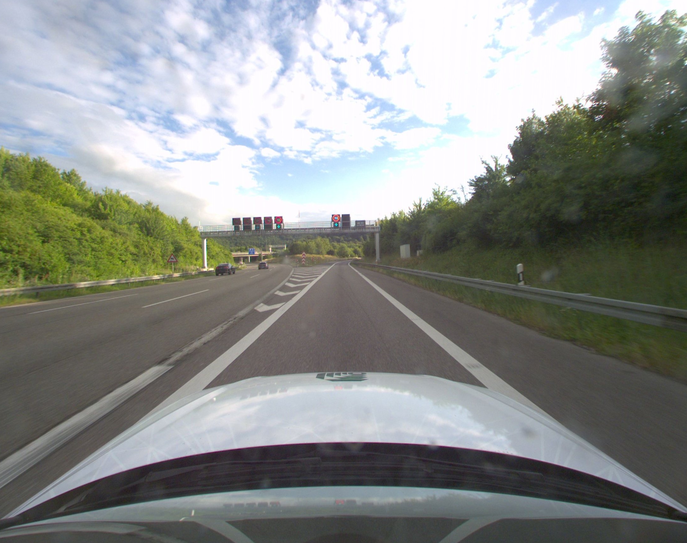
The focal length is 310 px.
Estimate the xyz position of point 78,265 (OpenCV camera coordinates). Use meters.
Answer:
(-20.97, -0.49, 23.83)

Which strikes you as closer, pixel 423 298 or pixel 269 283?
pixel 423 298

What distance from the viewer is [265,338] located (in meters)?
6.05

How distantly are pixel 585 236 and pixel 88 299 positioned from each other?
2315 centimetres

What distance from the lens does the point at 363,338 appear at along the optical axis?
5.97m

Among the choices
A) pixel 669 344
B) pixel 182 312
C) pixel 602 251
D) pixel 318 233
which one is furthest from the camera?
pixel 318 233

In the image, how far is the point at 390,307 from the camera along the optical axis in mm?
9690

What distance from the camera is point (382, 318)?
26.2ft

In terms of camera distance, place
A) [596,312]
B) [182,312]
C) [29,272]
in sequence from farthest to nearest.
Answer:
[29,272] > [182,312] > [596,312]

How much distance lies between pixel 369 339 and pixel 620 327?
4.29 meters

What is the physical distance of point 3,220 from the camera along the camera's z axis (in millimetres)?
19715

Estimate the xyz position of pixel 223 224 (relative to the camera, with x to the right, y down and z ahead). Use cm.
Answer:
(-2058, -798, 5159)

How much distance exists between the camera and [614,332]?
5.35 meters

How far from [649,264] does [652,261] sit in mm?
172

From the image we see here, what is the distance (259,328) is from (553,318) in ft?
20.2

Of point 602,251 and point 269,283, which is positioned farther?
point 269,283

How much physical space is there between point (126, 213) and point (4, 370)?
42787mm

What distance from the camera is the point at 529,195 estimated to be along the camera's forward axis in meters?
16.0

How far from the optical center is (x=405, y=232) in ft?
145

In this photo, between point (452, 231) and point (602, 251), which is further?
point (452, 231)

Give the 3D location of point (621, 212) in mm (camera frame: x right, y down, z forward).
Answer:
(9880, -2077, 11050)

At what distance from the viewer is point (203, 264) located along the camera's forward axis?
52369 millimetres

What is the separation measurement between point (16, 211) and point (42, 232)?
269 cm
